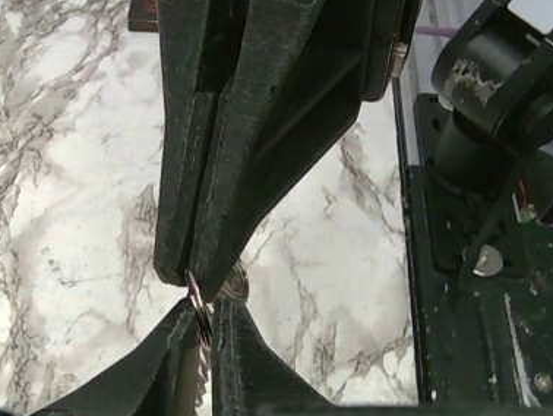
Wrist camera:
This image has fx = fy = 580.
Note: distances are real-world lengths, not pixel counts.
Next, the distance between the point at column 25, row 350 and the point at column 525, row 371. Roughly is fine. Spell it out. Three hundred thirty-seven millimetres.
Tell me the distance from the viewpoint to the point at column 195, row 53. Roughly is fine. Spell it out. One hundred thirty-three millimetres.
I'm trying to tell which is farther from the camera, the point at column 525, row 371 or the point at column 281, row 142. The point at column 525, row 371.
